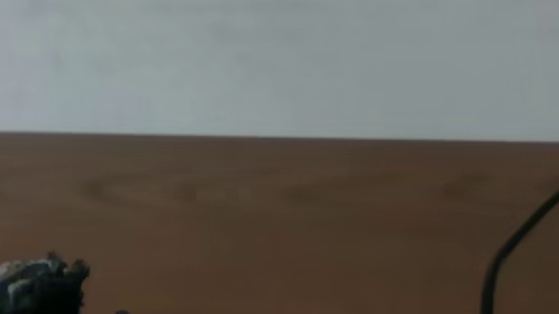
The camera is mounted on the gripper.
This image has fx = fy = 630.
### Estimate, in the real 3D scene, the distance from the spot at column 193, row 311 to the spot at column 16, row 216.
225 millimeters.

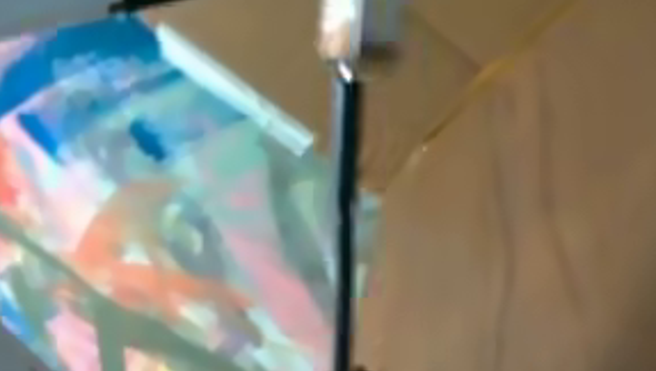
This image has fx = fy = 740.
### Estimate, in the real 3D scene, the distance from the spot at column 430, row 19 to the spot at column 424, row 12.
11 millimeters.

